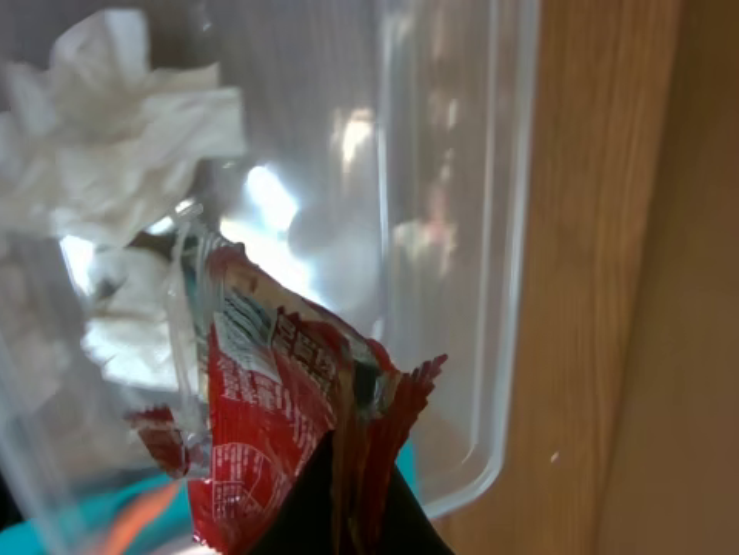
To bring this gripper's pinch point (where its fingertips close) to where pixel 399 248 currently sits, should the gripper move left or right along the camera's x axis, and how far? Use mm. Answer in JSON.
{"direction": "right", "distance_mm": 22}

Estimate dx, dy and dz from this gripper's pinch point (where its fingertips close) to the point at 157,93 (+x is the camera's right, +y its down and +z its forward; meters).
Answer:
(-0.074, -0.102, 0.087)

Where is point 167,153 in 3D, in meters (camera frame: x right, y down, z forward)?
(-0.077, -0.047, 0.187)

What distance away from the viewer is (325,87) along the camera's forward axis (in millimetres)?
245

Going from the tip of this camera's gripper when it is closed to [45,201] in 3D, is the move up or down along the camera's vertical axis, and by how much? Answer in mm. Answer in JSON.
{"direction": "up", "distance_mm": 61}

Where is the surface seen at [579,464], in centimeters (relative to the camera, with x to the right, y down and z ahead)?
(18.9, 16.9, 45.4)

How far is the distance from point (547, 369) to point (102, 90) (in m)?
0.343

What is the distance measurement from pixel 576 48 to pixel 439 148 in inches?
4.03

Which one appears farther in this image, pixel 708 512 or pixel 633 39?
pixel 708 512

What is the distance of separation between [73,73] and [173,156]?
0.045m

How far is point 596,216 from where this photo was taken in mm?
348

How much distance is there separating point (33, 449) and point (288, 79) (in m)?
0.234

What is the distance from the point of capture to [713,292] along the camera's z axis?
1.081ft

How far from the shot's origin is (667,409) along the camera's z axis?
0.383 metres

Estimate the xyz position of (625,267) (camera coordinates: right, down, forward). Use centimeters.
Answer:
(19.1, -0.7, 37.9)

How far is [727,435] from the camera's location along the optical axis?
343 mm

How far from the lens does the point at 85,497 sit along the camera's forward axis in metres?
0.276

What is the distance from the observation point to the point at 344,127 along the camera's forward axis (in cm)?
25.6

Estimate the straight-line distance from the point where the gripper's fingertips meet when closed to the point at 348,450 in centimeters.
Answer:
1.8

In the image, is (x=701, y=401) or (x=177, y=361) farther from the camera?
(x=701, y=401)

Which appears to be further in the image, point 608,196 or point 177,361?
point 608,196

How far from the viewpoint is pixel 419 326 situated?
0.323 meters

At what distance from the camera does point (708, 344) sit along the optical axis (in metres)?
0.341

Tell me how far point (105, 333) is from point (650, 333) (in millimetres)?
368

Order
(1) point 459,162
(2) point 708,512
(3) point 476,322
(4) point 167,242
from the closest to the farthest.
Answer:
(4) point 167,242 → (1) point 459,162 → (3) point 476,322 → (2) point 708,512

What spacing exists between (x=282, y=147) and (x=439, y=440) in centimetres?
16.9

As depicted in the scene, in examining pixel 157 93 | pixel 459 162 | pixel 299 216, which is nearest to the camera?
pixel 157 93
